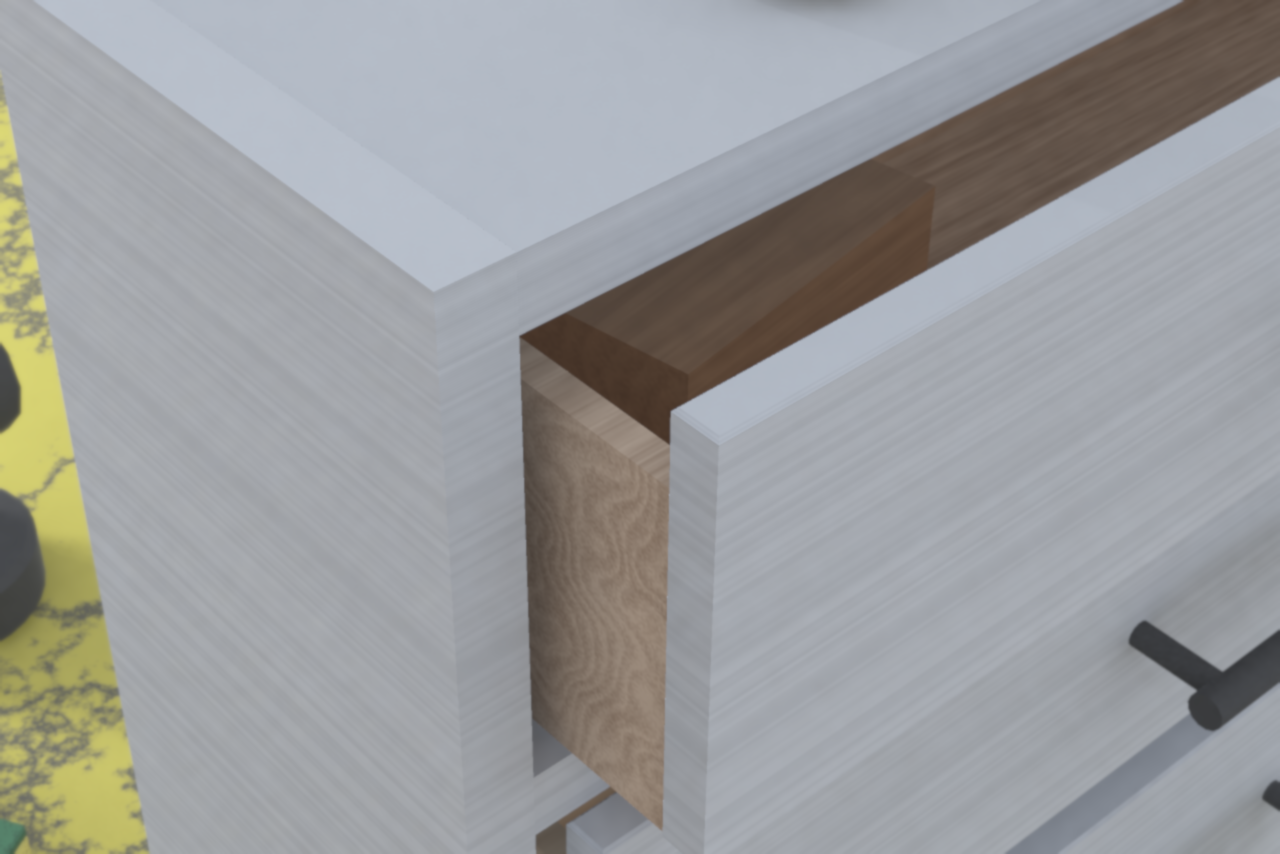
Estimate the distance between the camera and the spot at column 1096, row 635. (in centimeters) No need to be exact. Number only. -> 60
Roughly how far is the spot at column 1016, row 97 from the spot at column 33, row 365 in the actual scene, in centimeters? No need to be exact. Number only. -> 73
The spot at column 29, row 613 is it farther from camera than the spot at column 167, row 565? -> Yes
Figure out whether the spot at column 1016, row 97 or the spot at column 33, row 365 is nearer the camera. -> spot at column 1016, row 97
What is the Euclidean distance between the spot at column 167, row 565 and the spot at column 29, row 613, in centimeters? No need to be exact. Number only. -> 59
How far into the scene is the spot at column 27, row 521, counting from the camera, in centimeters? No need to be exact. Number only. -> 111
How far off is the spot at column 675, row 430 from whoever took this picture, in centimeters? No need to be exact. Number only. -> 40
